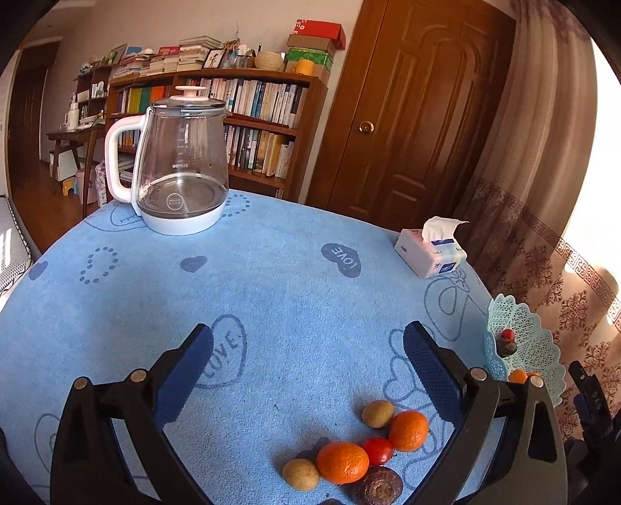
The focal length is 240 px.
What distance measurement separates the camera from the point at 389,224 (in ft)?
4.156

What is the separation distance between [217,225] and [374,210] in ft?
3.477

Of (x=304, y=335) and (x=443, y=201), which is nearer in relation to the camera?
(x=304, y=335)

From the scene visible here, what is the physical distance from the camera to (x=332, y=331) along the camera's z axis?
0.803 ft

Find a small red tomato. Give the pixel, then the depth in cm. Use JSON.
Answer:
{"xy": [377, 451], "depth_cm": 13.1}

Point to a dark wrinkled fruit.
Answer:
(377, 486)

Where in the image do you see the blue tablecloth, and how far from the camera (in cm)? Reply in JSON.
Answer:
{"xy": [272, 295], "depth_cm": 26.2}

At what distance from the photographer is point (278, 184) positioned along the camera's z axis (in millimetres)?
1088

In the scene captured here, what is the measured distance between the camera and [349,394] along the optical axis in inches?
7.49

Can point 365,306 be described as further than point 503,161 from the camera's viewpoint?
No

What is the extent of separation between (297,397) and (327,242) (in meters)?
0.254

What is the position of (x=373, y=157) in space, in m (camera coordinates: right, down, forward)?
(0.335, -0.508, 1.127)

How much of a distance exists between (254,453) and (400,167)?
4.150 feet

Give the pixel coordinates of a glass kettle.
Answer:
(179, 167)

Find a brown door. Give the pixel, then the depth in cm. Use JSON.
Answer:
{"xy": [419, 117], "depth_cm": 95.4}

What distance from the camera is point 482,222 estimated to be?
2.529ft

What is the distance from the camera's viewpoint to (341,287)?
303 millimetres

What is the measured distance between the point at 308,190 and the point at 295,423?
4.094 ft

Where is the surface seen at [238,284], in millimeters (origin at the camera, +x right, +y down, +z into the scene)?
(-79, 31, 261)

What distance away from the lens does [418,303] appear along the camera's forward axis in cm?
31.5

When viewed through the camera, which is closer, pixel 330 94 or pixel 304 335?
pixel 304 335

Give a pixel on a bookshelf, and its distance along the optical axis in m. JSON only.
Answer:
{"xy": [256, 117], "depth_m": 0.997}

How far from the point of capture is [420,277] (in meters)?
0.370
